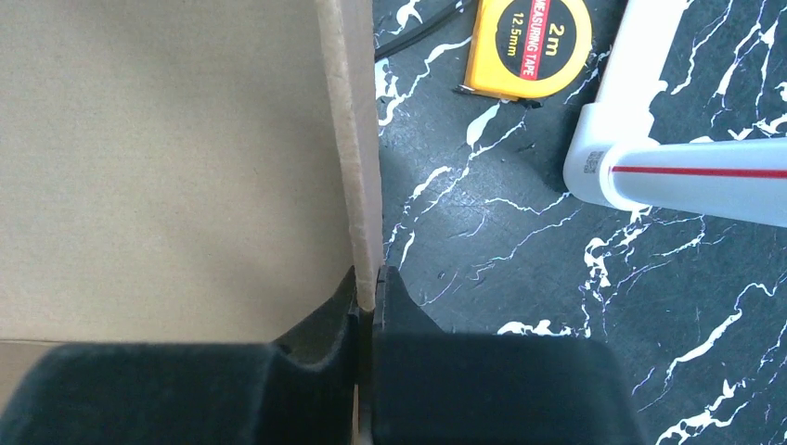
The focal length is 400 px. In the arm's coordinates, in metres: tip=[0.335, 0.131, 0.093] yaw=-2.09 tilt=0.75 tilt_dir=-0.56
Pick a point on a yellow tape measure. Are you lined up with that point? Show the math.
Yellow tape measure: pixel (531, 34)
Where the gripper would land if it went straight down: (372, 240)
Offset right in the picture: about 0.077 m
Offset up in the picture: about 0.103 m
Picture right, in the arm's axes = (cos(yaw), sin(yaw)) = (cos(-2.09), sin(-2.09)) = (-0.496, -0.868)
Picture up, in the arm's axes = (-sin(yaw), cos(yaw)) = (0.868, -0.496)
Move = offset right * picture right + offset up * picture up = 0.077 * (-0.496, -0.868) + 0.103 * (0.868, -0.496) = (0.051, -0.118) m
New position = tip + move = (0.335, 0.131) + (0.051, -0.118) = (0.386, 0.013) m
Length of the move = sqrt(0.051^2 + (-0.118)^2) = 0.129 m
Lined up (within 0.02 m)? 0.129 >= 0.02, so no
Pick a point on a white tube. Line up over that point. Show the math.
White tube: pixel (719, 178)
Where the gripper would land if it went straight down: (372, 240)
Offset right in the picture: about 0.106 m
Offset up in the picture: about 0.035 m
Picture right, in the arm's axes = (cos(yaw), sin(yaw)) = (cos(-2.09), sin(-2.09)) = (-0.496, -0.868)
Picture up, in the arm's axes = (-sin(yaw), cos(yaw)) = (0.868, -0.496)
Move = offset right * picture right + offset up * picture up = 0.106 * (-0.496, -0.868) + 0.035 * (0.868, -0.496) = (-0.022, -0.109) m
New position = tip + move = (0.335, 0.131) + (-0.022, -0.109) = (0.313, 0.022) m
Length of the move = sqrt((-0.022)^2 + (-0.109)^2) = 0.111 m
Already lined up (within 0.02 m)? 0.111 >= 0.02, so no
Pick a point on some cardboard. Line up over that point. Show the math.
Cardboard: pixel (189, 171)
Where the gripper would land if it went straight down: (372, 240)
Offset right in the picture: about -0.070 m
Offset up in the picture: about 0.038 m
Picture right, in the arm's axes = (cos(yaw), sin(yaw)) = (cos(-2.09), sin(-2.09)) = (-0.496, -0.868)
Picture up, in the arm's axes = (-sin(yaw), cos(yaw)) = (0.868, -0.496)
Move = offset right * picture right + offset up * picture up = -0.070 * (-0.496, -0.868) + 0.038 * (0.868, -0.496) = (0.068, 0.042) m
New position = tip + move = (0.335, 0.131) + (0.068, 0.042) = (0.403, 0.173) m
Length of the move = sqrt(0.068^2 + 0.042^2) = 0.080 m
Already lined up (within 0.02 m)? 0.080 >= 0.02, so no
